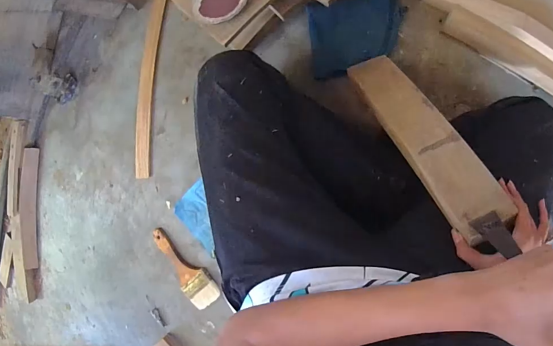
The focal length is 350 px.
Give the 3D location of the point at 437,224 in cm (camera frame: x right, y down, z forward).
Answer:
(21.0, 6.5, 41.9)

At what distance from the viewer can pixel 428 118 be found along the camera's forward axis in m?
0.45

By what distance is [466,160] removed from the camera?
390 mm

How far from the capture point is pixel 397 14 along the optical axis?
57.7 centimetres

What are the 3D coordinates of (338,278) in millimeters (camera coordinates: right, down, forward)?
(68, 118, 375)

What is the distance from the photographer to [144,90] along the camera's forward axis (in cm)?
67.7

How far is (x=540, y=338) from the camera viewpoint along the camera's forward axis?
184 millimetres

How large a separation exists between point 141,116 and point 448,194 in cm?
58.8

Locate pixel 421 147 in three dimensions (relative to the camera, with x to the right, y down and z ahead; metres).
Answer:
(0.188, -0.038, 0.435)

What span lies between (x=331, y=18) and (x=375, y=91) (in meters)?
0.17

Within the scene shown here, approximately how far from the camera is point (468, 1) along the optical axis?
1.570 ft

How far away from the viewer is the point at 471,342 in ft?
0.84

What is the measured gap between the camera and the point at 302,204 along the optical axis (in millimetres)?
437

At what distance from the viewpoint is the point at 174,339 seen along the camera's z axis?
0.71m

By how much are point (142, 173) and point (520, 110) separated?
27.17 inches
